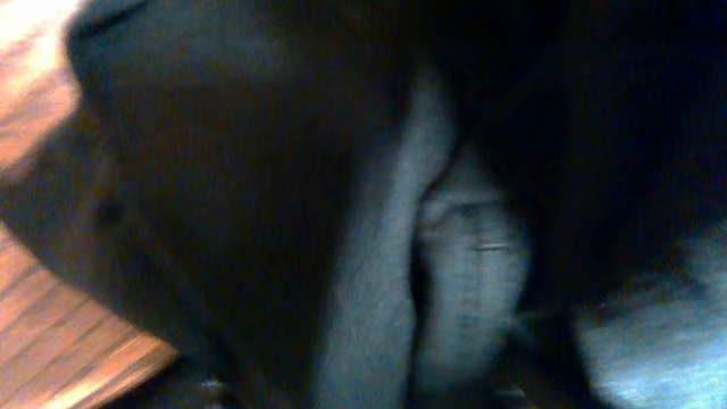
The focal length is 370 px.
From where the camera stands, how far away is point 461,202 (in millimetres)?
88

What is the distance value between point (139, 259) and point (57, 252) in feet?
0.05

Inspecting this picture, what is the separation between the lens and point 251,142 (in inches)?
3.12

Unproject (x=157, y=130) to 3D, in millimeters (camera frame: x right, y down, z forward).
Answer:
(-43, -16, 75)

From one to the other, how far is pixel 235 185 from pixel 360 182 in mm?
27

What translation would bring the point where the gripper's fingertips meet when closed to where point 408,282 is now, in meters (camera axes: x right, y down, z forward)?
(0.011, -0.016, -0.008)

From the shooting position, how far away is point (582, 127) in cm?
9.1

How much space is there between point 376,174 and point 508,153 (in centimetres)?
3.4

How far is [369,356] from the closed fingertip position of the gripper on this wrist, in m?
0.007

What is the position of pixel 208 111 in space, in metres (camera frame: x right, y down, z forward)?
(-0.033, -0.020, 0.076)

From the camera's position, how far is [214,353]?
7.8 cm

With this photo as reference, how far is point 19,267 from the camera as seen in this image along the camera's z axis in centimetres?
7.5

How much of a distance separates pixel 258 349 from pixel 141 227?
0.04 metres

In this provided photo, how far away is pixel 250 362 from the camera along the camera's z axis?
0.09 meters

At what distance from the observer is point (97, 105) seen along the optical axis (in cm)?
7.2

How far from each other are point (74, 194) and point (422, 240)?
2.94 inches

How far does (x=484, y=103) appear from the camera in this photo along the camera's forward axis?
3.44 inches

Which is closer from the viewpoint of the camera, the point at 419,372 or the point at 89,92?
the point at 89,92

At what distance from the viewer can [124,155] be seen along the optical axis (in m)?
0.07

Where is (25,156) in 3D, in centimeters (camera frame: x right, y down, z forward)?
(-6.5, -0.9, 7.0)

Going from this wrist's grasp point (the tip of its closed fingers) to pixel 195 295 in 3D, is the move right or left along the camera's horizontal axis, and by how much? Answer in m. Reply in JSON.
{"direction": "left", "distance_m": 0.038}

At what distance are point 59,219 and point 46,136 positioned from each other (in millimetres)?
17
